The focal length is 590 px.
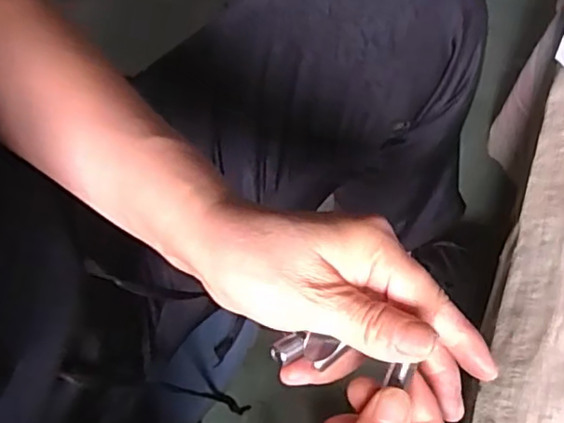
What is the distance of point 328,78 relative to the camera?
0.380 meters

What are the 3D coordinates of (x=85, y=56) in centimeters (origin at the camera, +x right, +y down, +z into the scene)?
(-9.0, -7.4, 31.1)

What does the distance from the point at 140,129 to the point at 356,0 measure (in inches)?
6.46

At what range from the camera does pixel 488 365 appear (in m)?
0.242

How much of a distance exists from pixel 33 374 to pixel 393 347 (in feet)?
0.646

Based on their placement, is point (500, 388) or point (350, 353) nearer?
point (350, 353)

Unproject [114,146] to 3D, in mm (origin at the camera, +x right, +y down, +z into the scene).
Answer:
(-70, -28, 282)

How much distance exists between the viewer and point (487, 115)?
2.631 feet

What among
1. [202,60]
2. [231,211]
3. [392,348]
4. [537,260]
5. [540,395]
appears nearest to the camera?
[392,348]

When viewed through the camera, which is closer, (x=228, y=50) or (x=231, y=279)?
(x=231, y=279)

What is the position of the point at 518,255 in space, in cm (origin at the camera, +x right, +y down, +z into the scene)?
(16.7, 3.2, 39.7)

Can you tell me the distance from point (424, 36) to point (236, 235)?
0.640ft

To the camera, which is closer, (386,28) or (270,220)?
(270,220)

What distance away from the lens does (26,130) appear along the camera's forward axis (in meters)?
0.303

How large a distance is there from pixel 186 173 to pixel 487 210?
57.6 centimetres

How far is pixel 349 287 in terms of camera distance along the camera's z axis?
0.791ft

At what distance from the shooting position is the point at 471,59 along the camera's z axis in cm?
39.1

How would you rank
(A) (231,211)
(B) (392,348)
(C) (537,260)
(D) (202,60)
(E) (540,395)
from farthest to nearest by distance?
1. (D) (202,60)
2. (C) (537,260)
3. (E) (540,395)
4. (A) (231,211)
5. (B) (392,348)

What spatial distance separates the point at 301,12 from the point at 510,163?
37.1 cm

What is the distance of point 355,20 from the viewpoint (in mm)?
366

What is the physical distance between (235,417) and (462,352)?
0.504 m

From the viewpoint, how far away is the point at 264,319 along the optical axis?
25.4 centimetres

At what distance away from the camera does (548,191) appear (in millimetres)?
402
